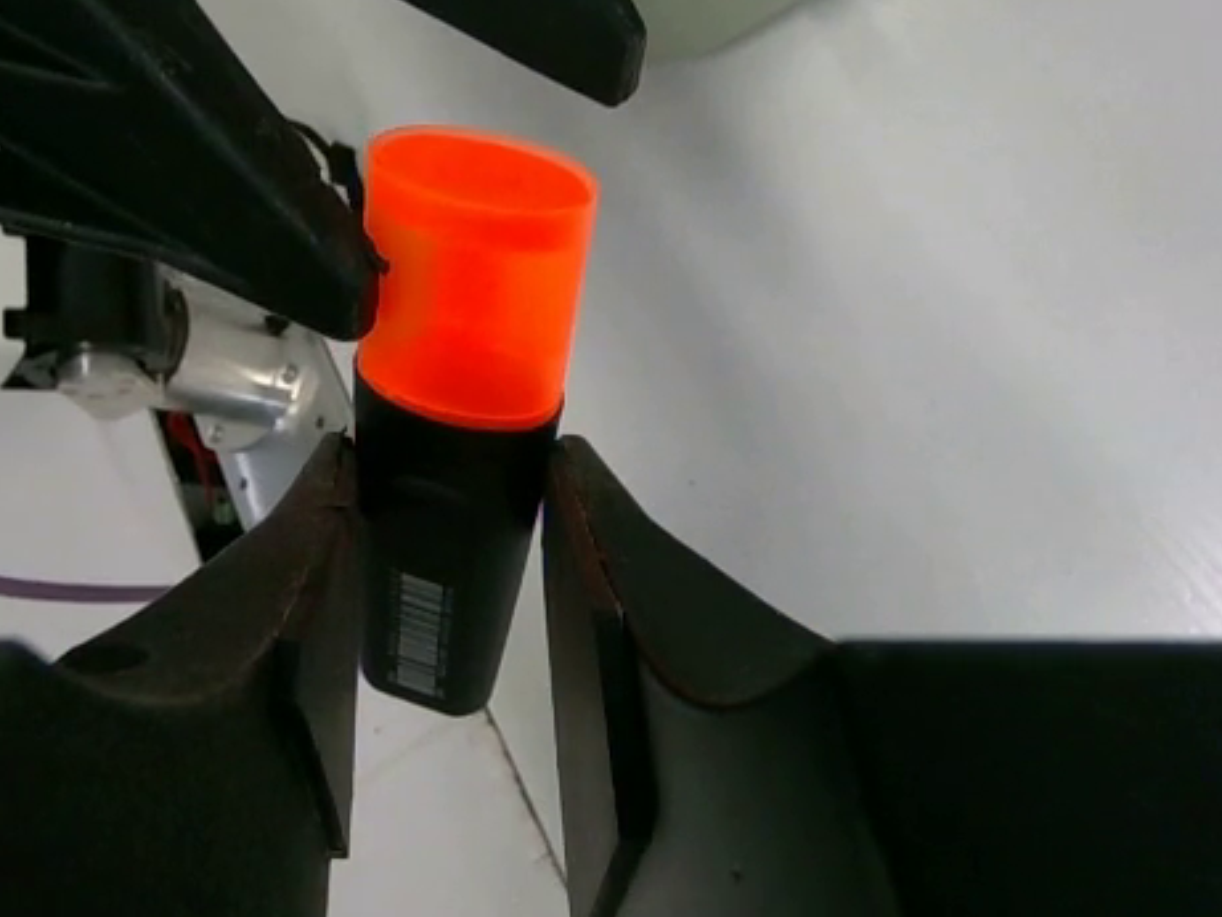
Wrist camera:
[INFO] width across the orange cap: 2.3 centimeters
[INFO] the orange cap real-world length: 3.4 centimeters
